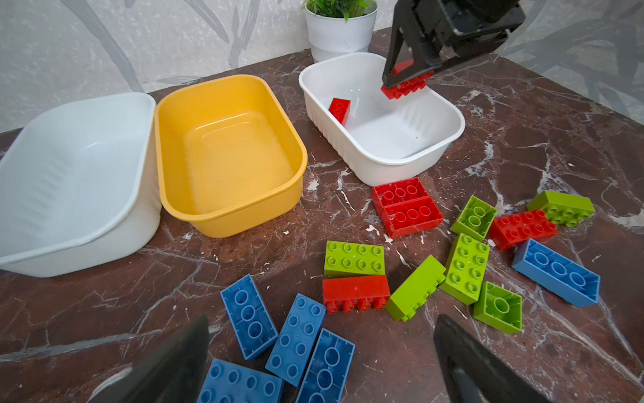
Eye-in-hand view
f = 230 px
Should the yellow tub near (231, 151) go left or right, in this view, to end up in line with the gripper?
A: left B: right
B

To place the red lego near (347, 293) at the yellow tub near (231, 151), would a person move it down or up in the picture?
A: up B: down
A

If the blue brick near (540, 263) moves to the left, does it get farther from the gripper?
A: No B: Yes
A

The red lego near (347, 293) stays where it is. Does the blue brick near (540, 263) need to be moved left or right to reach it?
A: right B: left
B

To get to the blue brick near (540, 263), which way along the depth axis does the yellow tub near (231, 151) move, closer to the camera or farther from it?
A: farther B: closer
B

